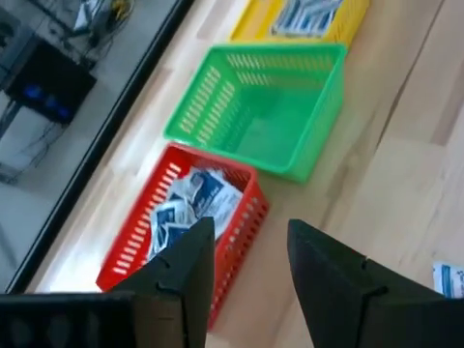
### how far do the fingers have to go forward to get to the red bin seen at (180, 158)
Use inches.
8.0 inches ahead.

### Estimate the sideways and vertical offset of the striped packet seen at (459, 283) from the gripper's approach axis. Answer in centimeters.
Move the gripper 13.3 centimeters right and 7.0 centimeters down.

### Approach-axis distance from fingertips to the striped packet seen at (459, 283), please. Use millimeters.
59 millimeters more.

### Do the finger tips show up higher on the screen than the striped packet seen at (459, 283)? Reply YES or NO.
YES.

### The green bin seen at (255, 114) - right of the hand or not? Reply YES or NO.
YES

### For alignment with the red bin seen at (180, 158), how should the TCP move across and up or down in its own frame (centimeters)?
In gripper coordinates, pointing the fingers straight at the red bin seen at (180, 158) calls for a shift of 5.4 centimeters left and 3.3 centimeters down.

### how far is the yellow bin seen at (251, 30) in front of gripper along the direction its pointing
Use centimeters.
Something like 26.9 centimeters.

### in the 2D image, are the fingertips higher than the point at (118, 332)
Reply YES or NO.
YES.

